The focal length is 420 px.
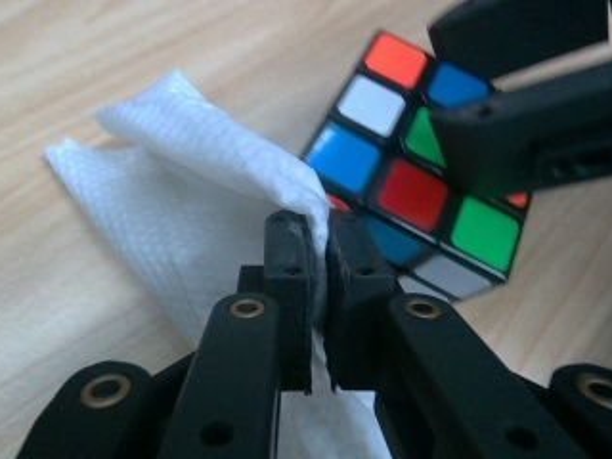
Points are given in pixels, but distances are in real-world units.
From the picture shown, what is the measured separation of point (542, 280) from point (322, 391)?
10.9cm

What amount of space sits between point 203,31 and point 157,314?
0.123m

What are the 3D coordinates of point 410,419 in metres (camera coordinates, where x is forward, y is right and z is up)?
(0.067, 0.016, -0.030)

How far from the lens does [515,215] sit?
103 millimetres

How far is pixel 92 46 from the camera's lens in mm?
163

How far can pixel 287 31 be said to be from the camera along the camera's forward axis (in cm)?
18.6

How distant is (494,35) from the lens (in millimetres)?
115

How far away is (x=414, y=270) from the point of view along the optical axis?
0.373 feet

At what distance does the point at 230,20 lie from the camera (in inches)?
7.18

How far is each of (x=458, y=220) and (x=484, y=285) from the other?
0.058 ft

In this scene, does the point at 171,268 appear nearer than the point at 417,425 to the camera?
No

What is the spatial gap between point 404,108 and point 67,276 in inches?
4.50

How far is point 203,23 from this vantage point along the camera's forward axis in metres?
0.179

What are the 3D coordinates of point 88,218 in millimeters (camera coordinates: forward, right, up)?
(135, -74, 4)

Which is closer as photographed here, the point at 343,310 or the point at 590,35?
the point at 343,310

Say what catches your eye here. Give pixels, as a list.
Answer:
- white wipe [182,163]

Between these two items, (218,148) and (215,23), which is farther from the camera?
(215,23)

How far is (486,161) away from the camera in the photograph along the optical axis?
0.088 m
